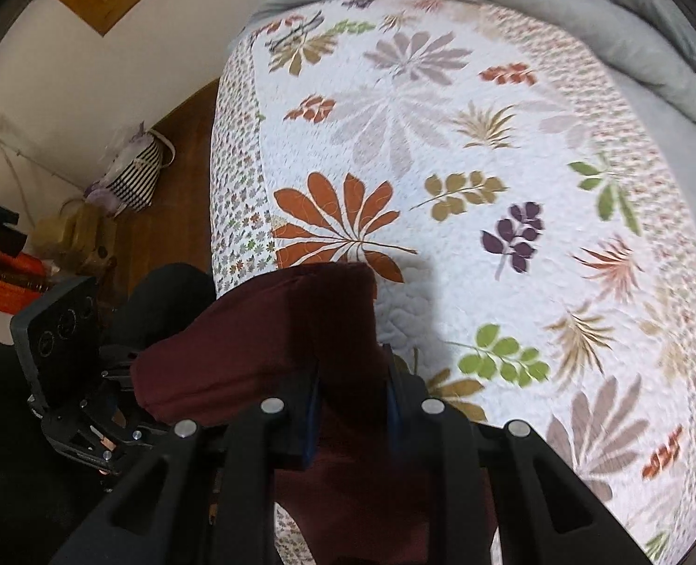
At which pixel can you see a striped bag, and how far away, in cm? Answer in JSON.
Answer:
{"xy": [135, 174], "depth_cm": 107.9}

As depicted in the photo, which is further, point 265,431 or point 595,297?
point 595,297

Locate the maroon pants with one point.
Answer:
[267,346]

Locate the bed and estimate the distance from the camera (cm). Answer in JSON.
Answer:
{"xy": [467, 164], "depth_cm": 29.2}

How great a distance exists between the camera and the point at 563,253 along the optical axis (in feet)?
0.826

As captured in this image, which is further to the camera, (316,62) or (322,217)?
(316,62)

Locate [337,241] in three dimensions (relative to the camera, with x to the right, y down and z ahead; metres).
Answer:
(-0.012, -0.043, 0.303)

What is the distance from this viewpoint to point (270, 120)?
36.9 cm

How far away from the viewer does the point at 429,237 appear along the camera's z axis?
28.6cm

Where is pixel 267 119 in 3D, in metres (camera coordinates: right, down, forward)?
(-0.121, -0.245, 0.372)

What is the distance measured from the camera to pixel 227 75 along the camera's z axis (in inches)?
18.56

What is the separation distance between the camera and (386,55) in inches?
14.85

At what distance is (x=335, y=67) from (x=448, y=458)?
519 mm

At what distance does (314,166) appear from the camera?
12.95 inches

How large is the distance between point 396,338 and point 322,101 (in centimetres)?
33.8

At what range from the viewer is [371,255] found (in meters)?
0.296

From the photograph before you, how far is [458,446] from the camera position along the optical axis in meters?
0.065

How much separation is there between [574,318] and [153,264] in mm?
1465

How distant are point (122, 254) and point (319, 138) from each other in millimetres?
1485
